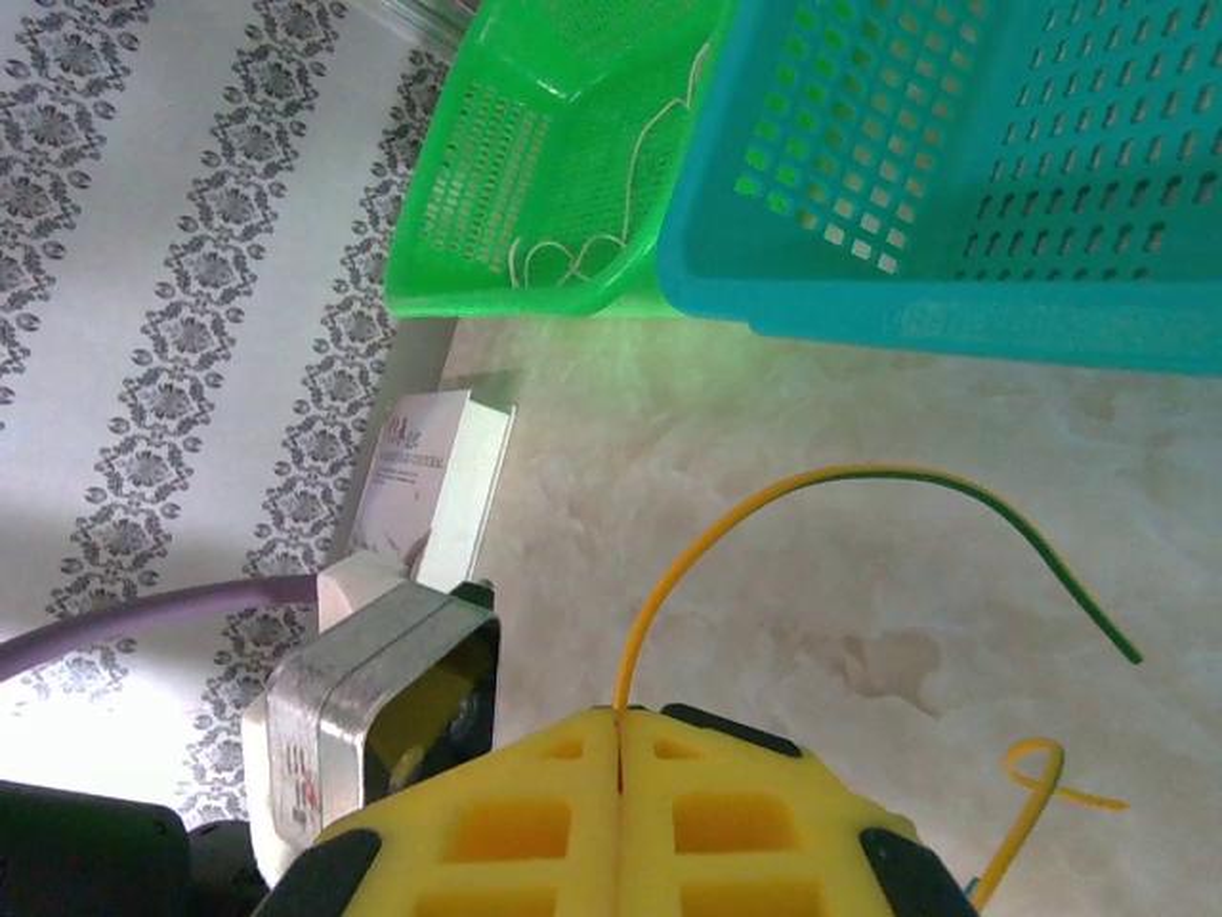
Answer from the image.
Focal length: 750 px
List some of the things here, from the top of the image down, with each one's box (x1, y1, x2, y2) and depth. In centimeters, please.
- teal plastic basket: [659, 0, 1222, 373], 27.2 cm
- green plastic basket: [386, 0, 733, 317], 60.8 cm
- white box: [348, 390, 512, 590], 54.4 cm

